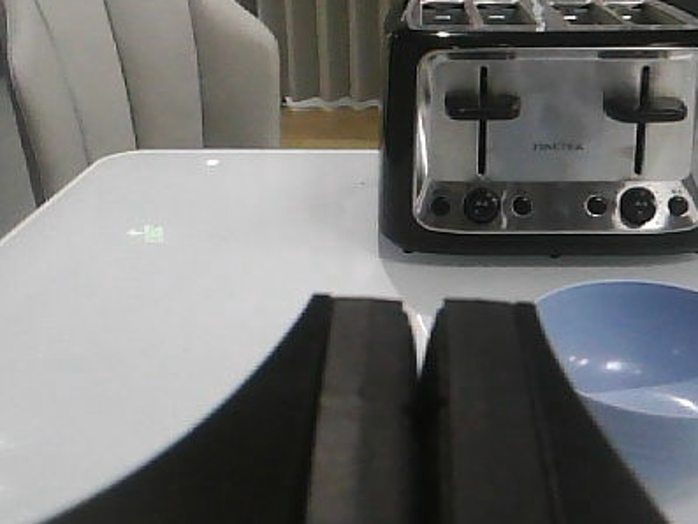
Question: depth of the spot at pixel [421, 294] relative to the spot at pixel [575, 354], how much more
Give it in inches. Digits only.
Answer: 5.1

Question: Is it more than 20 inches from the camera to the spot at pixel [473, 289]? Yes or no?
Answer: yes

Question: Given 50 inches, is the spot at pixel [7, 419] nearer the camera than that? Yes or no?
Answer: yes

